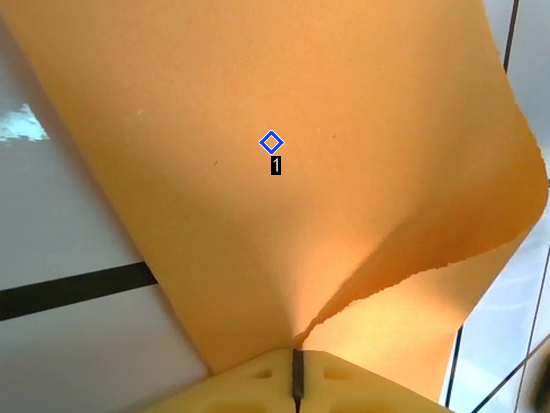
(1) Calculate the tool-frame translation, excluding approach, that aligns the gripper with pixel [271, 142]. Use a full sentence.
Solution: Centering the claw on pixel [271, 142] means moving it 0.5 centimeters to the left and 4.8 centimeters up.
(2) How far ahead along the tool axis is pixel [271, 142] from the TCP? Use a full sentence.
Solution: Along the gripper's pointing direction, pixel [271, 142] lies ahead of the fingertips by 0.6 centimeters.
